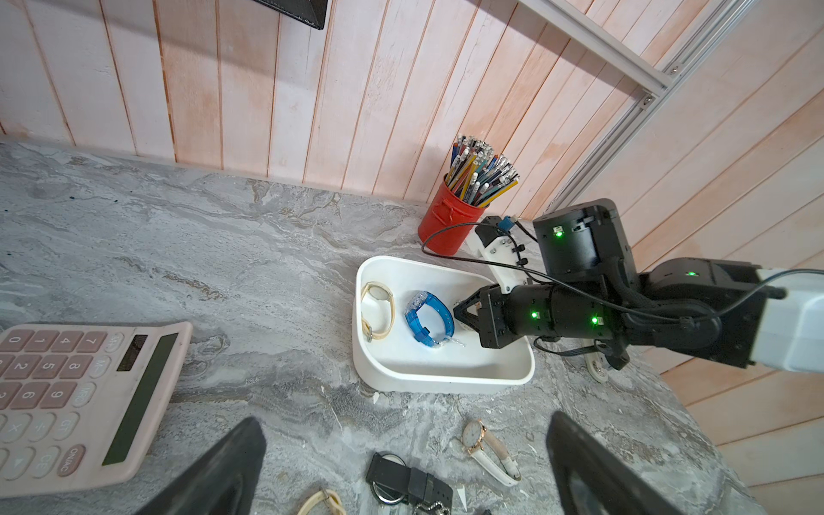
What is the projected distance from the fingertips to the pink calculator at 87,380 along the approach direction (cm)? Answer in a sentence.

Along where the gripper points, the separation between its tips and the pink calculator at 87,380 is 10.6 centimetres.

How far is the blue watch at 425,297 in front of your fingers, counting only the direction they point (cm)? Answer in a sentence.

Ignoring sideways offset, the blue watch at 425,297 is ahead of the fingertips along the gripper's pointing direction by 28.7 centimetres.

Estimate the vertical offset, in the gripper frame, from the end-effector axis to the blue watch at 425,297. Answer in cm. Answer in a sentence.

In the tool frame, the vertical correction needed to align with the blue watch at 425,297 is 14.0 centimetres down.

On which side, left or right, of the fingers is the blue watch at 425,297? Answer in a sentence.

To bring the tool in line with the blue watch at 425,297, nudge it right.

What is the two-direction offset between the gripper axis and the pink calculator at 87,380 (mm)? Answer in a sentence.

The alignment correction needed for the pink calculator at 87,380 in the tool frame is 257 millimetres to the left and 96 millimetres down.

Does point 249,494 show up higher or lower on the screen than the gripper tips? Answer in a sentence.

In the picture, point 249,494 appears lower than the gripper tips.

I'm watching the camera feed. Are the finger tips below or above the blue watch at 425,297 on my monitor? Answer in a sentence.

In the image, the finger tips are below the blue watch at 425,297.

